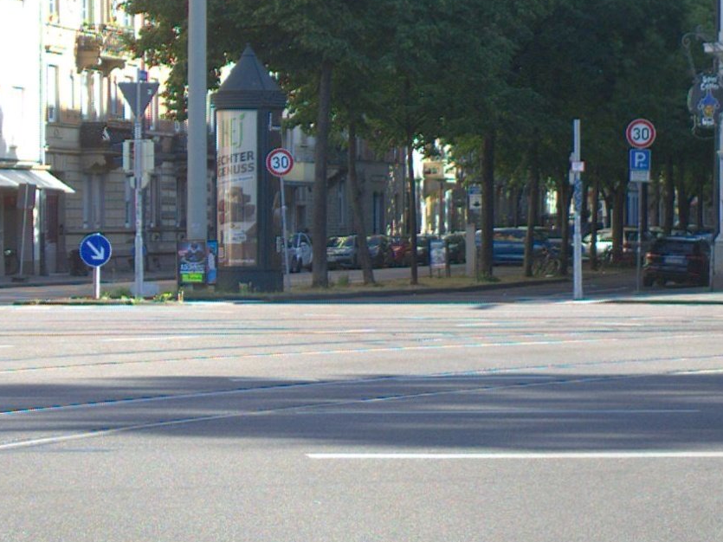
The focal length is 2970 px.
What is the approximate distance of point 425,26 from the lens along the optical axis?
68301 millimetres

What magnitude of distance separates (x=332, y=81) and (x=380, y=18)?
21.5 ft

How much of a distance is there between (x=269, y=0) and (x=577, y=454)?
51.3 m

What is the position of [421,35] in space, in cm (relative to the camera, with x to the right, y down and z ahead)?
(138, -538, 6836)

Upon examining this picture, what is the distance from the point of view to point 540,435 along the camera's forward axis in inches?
740

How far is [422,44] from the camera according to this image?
6860 centimetres

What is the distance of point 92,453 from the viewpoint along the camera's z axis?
55.3 feet

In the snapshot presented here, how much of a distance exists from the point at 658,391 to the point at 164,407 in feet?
13.6

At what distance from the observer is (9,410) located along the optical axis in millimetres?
20241

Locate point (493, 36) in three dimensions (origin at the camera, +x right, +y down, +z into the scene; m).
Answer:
(3.05, -5.42, 69.29)

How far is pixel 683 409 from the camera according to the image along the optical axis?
2080cm

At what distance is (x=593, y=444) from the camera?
18082mm

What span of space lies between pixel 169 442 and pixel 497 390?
5641 mm

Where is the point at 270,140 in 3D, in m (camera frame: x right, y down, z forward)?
(-2.00, -2.85, 65.01)

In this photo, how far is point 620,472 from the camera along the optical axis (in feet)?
53.6

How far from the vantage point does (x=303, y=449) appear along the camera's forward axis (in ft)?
57.0
